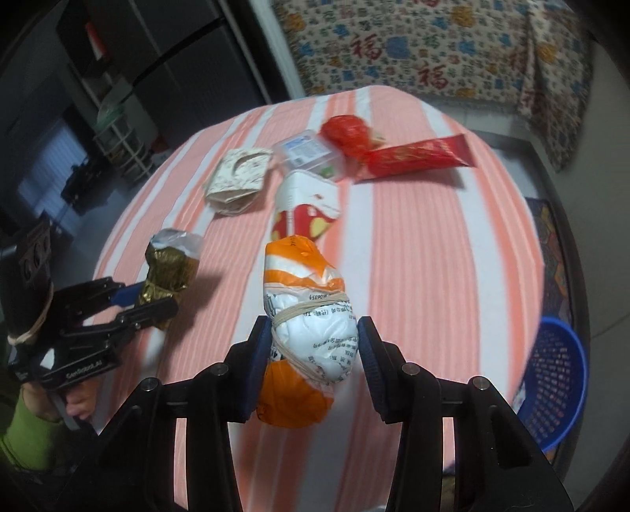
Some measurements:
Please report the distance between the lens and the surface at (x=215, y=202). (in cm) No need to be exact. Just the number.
24

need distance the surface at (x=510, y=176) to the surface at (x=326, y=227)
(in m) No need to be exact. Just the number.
0.22

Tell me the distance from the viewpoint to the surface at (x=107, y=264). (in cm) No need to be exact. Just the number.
33

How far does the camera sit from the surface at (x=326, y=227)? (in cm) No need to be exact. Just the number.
22

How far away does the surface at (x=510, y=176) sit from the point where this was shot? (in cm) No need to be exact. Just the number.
19

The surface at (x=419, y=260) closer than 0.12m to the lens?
no

